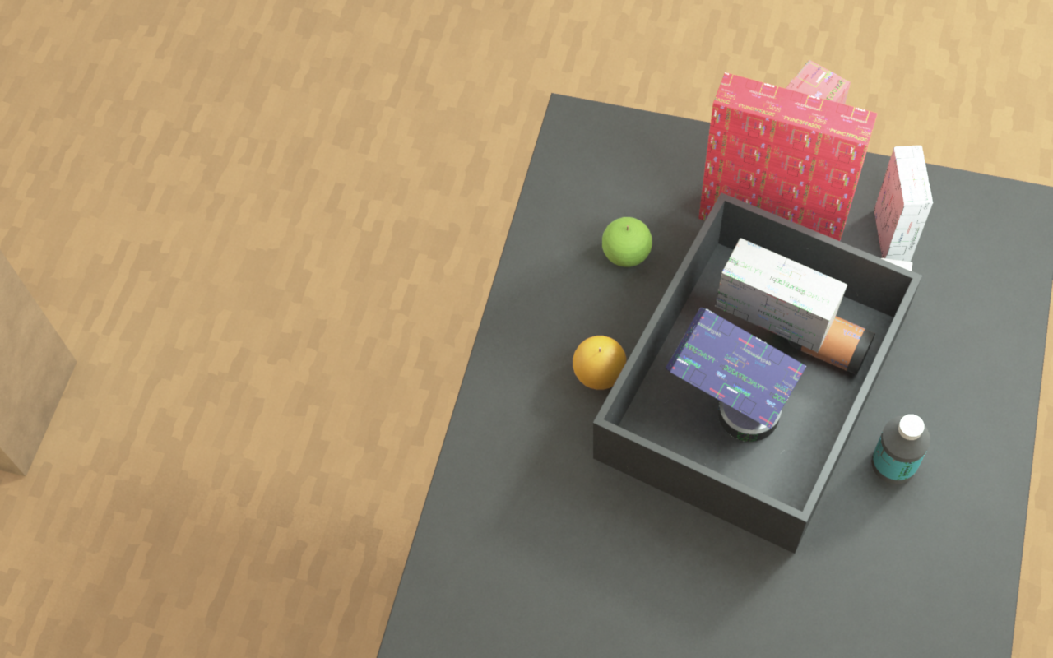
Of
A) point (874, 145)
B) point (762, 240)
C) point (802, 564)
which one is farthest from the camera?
point (874, 145)

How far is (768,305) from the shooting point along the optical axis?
6.486 feet

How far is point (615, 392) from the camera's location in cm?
194.3

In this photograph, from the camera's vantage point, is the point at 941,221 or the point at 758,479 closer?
the point at 758,479

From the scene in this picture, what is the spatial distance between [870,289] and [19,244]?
6.249ft

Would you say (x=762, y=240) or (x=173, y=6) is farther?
(x=173, y=6)

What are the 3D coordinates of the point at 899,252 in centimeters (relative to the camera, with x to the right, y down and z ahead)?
(53.8, -11.1, 212.4)

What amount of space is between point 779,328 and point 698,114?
131.5 cm

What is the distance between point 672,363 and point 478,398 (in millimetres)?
294

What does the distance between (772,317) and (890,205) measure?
0.26 m

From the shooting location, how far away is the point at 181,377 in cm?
298.7

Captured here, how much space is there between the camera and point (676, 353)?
6.467 ft

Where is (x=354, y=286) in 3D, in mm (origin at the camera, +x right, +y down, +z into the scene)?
(-359, -88, 3072)

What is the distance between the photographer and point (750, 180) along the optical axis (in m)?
2.07

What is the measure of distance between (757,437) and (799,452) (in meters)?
0.06

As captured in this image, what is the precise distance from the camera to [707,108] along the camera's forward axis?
10.668 ft

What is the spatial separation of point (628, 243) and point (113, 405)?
4.340ft

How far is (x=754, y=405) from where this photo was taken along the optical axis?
1.94 metres

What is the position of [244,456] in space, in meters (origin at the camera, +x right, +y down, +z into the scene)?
(-0.555, 0.250, 2.901)

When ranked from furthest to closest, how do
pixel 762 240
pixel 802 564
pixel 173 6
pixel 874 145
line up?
pixel 173 6
pixel 874 145
pixel 762 240
pixel 802 564

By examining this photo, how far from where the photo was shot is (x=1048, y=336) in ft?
9.70

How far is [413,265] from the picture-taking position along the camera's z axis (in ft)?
10.14
